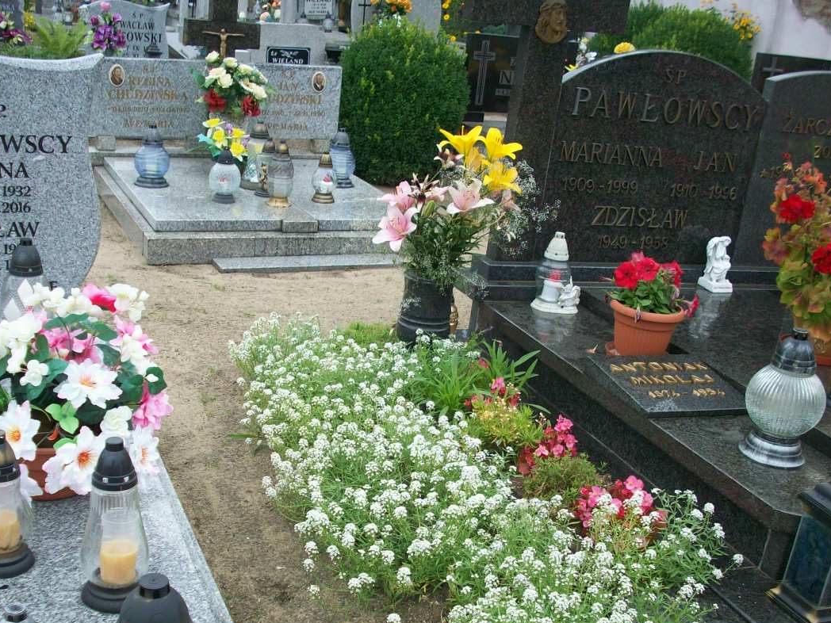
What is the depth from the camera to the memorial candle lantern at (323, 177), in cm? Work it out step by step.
Edges: (323, 152), (323, 203)
True size across the line of sight ≈ 24.5 cm
Apparent size = 203 - 152 = 51 px
Focal length ≈ 1080 px
Distance from the camera = focal length * true size / apparent size = 1080 * 24.5 / 51 = 518.8 cm
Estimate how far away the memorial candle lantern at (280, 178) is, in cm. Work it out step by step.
Edges: (282, 140), (278, 207)
True size across the line of sight ≈ 32.8 cm
Apparent size = sqrt((282 - 278)^2 + (207 - 140)^2) = 67 px
Distance from the camera = focal length * true size / apparent size = 1080 * 32.8 / 67 = 528.7 cm
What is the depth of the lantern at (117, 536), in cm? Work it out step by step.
Edges: (118, 437), (113, 614)
True size across the line of sight ≈ 30.2 cm
Apparent size = sqrt((118 - 113)^2 + (614 - 437)^2) = 177 px
Distance from the camera = focal length * true size / apparent size = 1080 * 30.2 / 177 = 184.3 cm
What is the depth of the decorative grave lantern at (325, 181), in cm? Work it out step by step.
Edges: (324, 152), (324, 203)
True size across the line of sight ≈ 24.6 cm
Apparent size = 203 - 152 = 51 px
Distance from the camera = focal length * true size / apparent size = 1080 * 24.6 / 51 = 520.9 cm
